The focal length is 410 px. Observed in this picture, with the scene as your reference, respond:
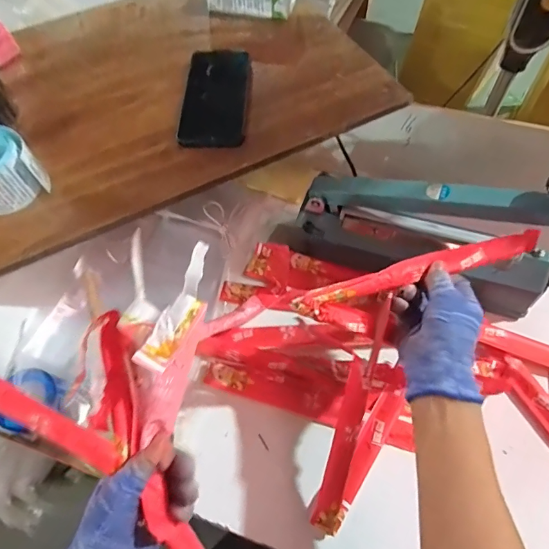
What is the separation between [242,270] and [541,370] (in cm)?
39.2

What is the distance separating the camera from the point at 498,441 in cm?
45.5

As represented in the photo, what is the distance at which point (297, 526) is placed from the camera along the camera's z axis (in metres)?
0.42

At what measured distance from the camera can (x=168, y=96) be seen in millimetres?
510

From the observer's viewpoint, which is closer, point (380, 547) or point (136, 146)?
point (380, 547)

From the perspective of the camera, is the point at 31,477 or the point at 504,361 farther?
the point at 31,477

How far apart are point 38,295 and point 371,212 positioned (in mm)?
440

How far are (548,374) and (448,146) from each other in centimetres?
31.2

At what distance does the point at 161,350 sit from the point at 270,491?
0.695ft

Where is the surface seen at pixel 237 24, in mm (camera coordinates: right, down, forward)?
(-54, -363, 595)

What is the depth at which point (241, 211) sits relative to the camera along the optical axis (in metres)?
0.60

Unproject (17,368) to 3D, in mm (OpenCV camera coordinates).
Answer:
(-310, 112, 493)

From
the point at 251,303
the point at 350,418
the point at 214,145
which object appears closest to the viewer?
the point at 350,418

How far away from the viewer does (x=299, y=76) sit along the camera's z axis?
20.35 inches

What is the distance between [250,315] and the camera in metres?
0.52

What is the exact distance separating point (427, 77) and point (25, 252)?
141.2 centimetres

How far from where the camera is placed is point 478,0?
1.18 m

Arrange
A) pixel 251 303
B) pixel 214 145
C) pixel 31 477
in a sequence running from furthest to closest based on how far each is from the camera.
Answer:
1. pixel 31 477
2. pixel 251 303
3. pixel 214 145

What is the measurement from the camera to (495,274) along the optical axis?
0.48 meters

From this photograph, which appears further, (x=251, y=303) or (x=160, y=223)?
(x=160, y=223)

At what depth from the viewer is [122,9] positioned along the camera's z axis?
62.4 cm

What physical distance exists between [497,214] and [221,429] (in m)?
0.38

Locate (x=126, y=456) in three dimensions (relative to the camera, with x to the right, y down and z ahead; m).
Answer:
(-0.123, 0.151, 0.341)
